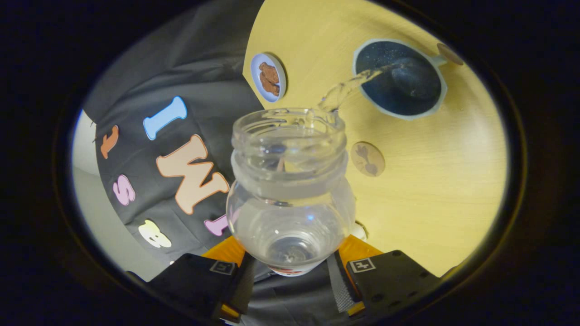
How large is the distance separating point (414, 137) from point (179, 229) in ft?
3.324

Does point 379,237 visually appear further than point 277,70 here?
Yes

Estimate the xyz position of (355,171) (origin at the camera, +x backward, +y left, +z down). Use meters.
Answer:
(-0.345, -0.155, 0.008)

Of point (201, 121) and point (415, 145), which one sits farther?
point (201, 121)

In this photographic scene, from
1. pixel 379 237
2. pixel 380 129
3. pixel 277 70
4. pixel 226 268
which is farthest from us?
pixel 379 237

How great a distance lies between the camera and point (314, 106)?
33.6 cm

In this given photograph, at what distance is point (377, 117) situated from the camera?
0.668 feet

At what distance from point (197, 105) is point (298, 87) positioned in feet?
1.968

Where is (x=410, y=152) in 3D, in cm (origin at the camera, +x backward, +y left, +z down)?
(-17.5, -18.1, -2.9)

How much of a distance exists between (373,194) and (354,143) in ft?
0.500

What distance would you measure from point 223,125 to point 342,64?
0.641 m

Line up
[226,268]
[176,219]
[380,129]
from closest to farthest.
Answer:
[226,268] → [380,129] → [176,219]

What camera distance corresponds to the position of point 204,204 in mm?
633

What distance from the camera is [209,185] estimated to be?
64.3cm

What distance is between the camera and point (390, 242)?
0.329 m

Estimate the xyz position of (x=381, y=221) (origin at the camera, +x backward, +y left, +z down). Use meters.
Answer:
(-0.337, -0.245, 0.169)

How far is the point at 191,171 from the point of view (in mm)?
609

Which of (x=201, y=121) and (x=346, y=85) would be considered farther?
(x=201, y=121)

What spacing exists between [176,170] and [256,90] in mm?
582

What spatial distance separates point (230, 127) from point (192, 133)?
211 mm

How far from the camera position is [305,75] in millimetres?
281

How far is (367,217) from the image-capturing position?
15.70 inches

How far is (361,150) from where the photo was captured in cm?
28.5
